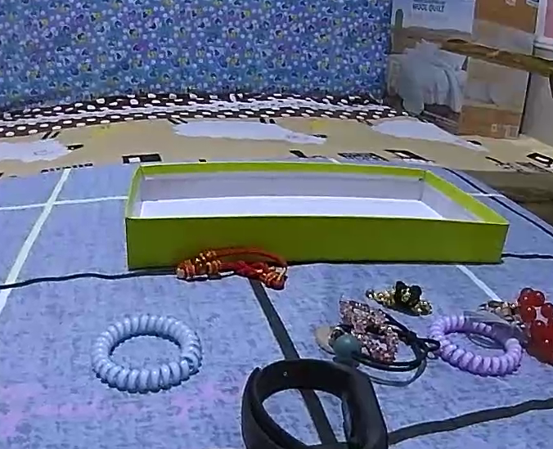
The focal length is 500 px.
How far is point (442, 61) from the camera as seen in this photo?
144.4 centimetres

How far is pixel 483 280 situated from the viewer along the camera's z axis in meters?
0.336

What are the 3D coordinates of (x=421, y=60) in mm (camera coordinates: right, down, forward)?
(455, -550, 1529)

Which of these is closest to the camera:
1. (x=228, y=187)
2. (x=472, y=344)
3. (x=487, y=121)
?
(x=472, y=344)

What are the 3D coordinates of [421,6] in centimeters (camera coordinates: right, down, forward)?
(45.1, -73.0, 148.2)

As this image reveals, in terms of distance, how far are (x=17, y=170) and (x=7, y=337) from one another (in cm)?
67.3

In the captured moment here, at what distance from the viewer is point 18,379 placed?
0.659 feet

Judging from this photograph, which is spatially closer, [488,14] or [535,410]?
[535,410]

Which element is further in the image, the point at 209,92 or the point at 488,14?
the point at 209,92

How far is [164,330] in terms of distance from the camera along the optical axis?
0.244 metres

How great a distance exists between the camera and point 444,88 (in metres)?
1.457

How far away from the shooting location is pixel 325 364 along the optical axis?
0.209m

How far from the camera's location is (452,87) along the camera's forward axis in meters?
1.424

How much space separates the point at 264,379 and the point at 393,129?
126.6 centimetres

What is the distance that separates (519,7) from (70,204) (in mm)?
1460

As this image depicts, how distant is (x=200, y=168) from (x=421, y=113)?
1.286 m

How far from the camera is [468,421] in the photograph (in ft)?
0.638

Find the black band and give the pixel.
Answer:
(314,423)
